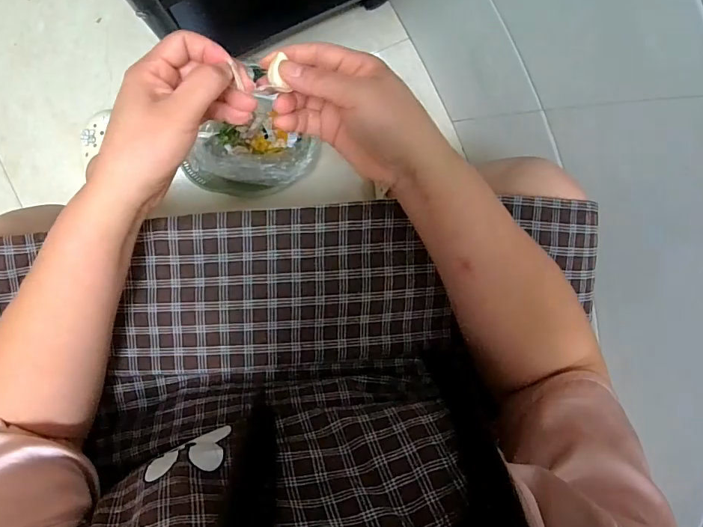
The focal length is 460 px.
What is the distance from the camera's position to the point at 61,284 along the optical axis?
0.24 meters

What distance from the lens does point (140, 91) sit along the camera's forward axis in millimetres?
239

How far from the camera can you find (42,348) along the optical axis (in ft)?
0.79

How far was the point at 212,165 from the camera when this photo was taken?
0.67 metres

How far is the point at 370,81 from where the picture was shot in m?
0.28

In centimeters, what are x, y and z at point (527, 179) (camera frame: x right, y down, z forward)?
(16.6, -7.1, 39.8)

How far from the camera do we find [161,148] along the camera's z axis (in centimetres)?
23.9

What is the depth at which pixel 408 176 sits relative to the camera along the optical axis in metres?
0.30

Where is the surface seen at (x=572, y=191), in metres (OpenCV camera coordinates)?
(0.206, -0.058, 0.381)

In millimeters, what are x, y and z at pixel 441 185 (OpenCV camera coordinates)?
(60, -49, 295)

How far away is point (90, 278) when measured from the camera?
9.75 inches

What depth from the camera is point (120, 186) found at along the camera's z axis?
0.783 ft
